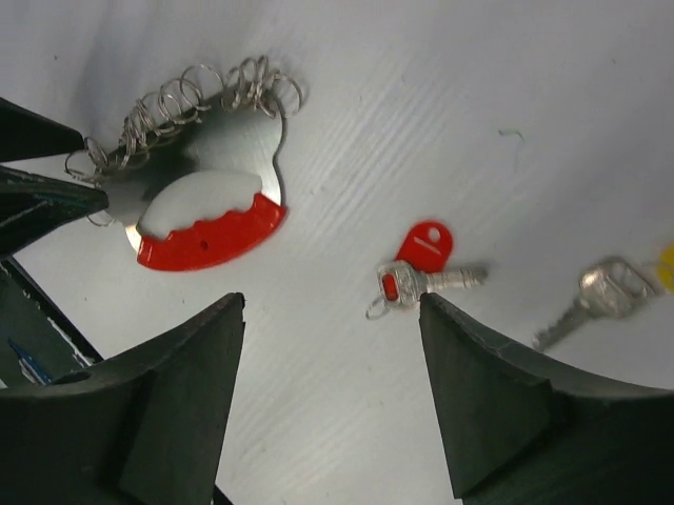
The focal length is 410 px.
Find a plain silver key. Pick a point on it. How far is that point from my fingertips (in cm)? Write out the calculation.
Where the fingertips would meet: pixel (331, 300), depth ≈ 14.9 cm
Plain silver key: pixel (411, 283), depth ≈ 19.9 cm
Ahead = object depth - fingertip depth = 19.9 - 14.9 = 5.0 cm
Right of the fingertips ≈ 3.8 cm
Down from the fingertips ≈ -0.2 cm
Straight-line distance = √(ahead² + right² + down²) = √(5.0² + 3.8² + (-0.2)²) = 6.3 cm
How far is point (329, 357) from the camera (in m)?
0.233
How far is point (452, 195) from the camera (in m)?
0.184
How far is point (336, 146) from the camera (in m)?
0.201
